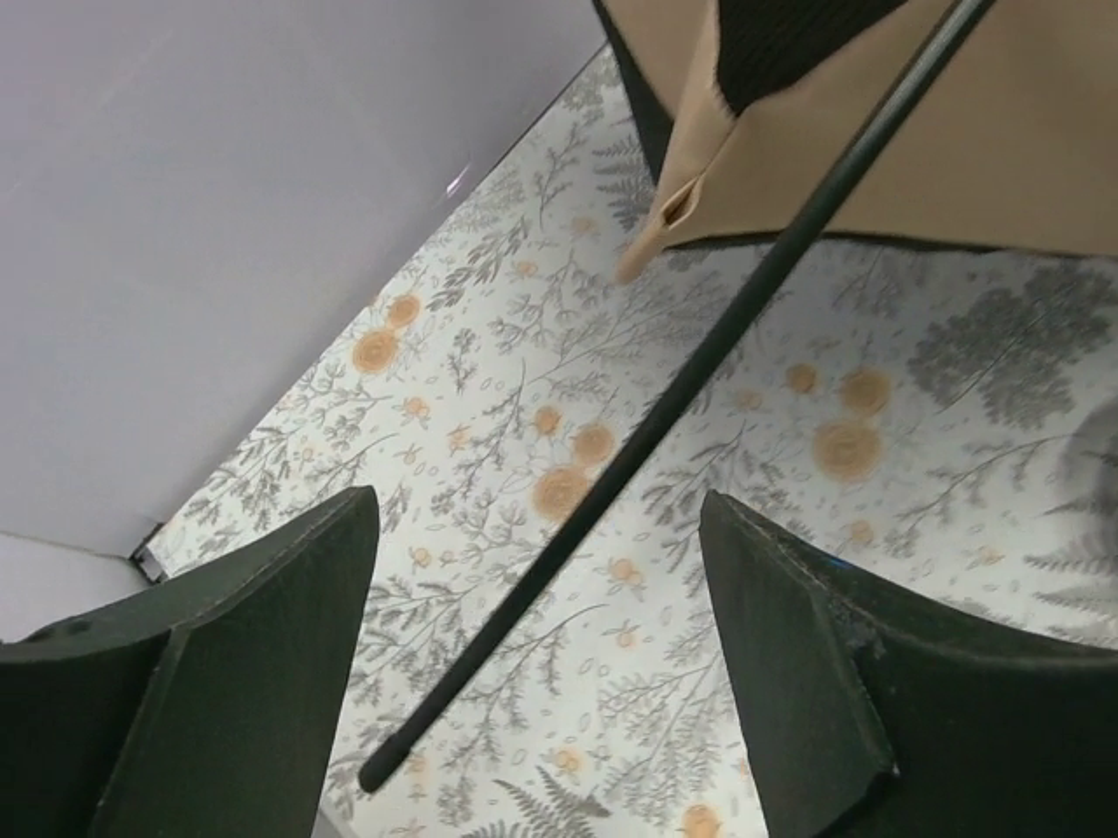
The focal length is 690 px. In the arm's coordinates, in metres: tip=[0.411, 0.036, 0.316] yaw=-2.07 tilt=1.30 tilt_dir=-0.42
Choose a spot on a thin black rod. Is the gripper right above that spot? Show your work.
Thin black rod: at (914, 86)
Going straight down, the gripper lands at: (683, 643)
Error right in the image ~ 0.083 m
Error up in the image ~ 0.070 m
Image right, in the arm's axes = (cos(yaw), sin(yaw)) = (cos(-2.07), sin(-2.07)) = (-0.479, -0.878)
Image up, in the arm's axes = (-sin(yaw), cos(yaw)) = (0.878, -0.479)
Move = error right * image right + error up * image up = 0.083 * (-0.479, -0.878) + 0.070 * (0.878, -0.479) = (0.022, -0.106) m
Target = tip + move = (0.411, 0.036) + (0.022, -0.106) = (0.433, -0.070) m
Distance to move = sqrt(0.022**2 + (-0.106)**2) = 0.108 m
Lined up (within 0.02 m)? 0.108 >= 0.02, so no
